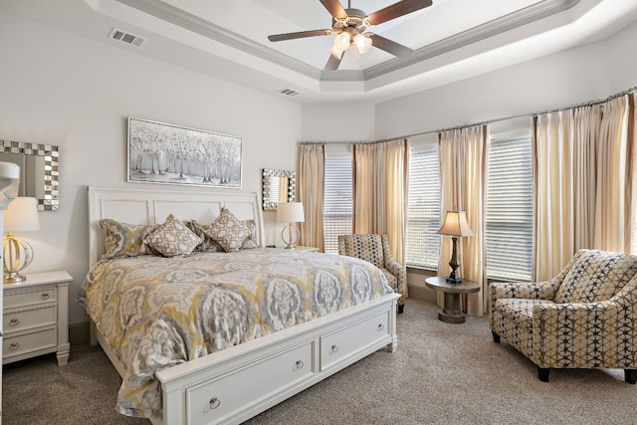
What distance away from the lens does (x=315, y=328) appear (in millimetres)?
2467

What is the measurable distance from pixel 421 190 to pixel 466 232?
3.88 ft

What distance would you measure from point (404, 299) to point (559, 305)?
6.60 feet

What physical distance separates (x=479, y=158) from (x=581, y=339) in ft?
7.92

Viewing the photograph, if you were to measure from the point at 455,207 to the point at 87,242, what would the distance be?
4.37 m

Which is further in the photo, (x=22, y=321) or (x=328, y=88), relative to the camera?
(x=328, y=88)

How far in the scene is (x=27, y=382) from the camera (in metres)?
2.64

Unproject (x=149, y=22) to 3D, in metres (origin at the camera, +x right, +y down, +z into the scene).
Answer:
(-1.65, -1.86, 3.37)

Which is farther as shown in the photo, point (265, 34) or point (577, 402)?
point (265, 34)

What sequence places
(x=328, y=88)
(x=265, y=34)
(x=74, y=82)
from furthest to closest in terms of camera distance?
(x=328, y=88) → (x=265, y=34) → (x=74, y=82)

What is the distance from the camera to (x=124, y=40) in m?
3.58

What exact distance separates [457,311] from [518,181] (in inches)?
68.9

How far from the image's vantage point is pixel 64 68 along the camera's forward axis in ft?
11.2

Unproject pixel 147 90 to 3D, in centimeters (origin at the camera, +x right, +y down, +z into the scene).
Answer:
(-198, -142, 398)

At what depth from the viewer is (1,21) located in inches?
122

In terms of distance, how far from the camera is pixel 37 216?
2842 mm

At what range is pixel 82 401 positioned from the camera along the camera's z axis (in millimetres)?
2393

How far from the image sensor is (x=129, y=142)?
3822mm

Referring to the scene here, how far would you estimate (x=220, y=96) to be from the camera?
4.65m

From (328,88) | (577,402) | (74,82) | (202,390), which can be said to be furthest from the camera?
(328,88)

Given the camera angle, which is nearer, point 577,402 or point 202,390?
point 202,390

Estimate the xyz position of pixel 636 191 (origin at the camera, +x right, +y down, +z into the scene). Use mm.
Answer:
(2931, -193, 3162)

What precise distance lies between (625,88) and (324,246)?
4.06 meters
